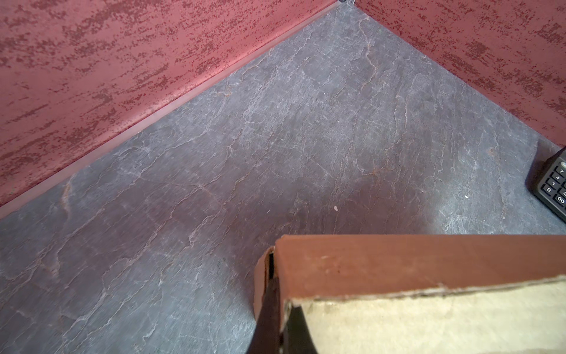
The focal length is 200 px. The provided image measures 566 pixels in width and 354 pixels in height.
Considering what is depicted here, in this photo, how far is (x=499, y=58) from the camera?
1.450ft

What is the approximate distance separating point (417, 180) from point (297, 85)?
0.258 m

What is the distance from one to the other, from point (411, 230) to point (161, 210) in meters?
0.348

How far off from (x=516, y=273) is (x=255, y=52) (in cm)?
42.9

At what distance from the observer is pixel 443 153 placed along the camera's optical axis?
1.184 feet

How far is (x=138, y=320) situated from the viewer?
20.8 cm

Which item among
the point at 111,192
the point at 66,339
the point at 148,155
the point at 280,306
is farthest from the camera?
the point at 148,155

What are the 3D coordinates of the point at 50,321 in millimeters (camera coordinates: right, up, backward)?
(-229, -136, -198)

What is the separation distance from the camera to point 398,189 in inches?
12.51

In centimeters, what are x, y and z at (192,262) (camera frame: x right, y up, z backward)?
(-10.5, -9.6, -23.6)

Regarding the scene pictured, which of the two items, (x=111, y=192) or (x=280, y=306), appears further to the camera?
(x=111, y=192)

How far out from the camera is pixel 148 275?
22.4 cm

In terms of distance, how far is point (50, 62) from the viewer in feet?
0.646

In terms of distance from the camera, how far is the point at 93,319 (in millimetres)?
203

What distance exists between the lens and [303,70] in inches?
15.39

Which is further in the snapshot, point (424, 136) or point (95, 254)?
point (424, 136)

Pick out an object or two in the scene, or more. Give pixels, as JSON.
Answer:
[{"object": "black calculator", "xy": [554, 186]}]

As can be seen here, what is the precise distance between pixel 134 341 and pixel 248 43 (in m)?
0.452
